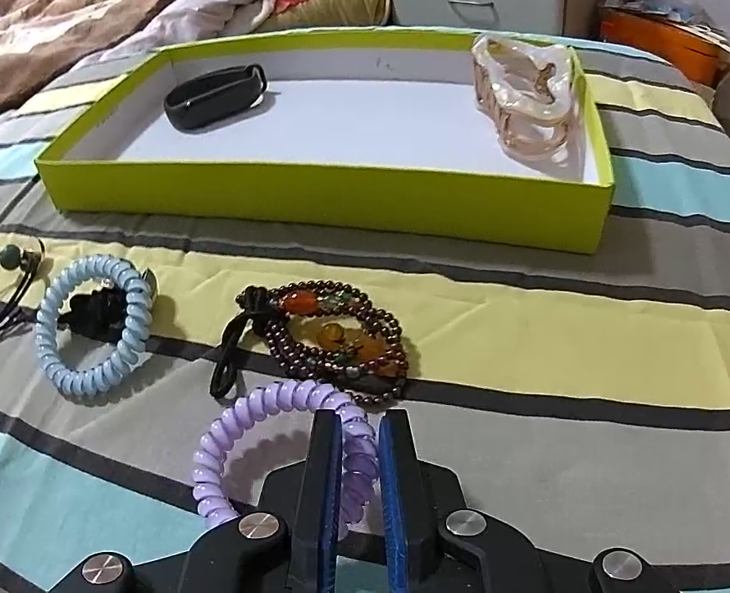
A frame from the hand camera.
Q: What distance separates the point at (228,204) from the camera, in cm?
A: I'd say 21.3 cm.
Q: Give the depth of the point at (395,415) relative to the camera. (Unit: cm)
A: Roughly 11.4 cm from the viewpoint.
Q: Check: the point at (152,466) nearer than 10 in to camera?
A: yes
